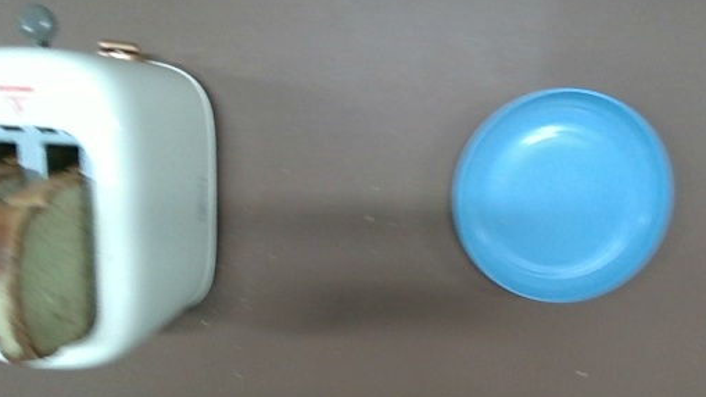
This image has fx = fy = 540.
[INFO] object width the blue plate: 204 millimetres
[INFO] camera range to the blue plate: 511 millimetres
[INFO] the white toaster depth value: 378 millimetres
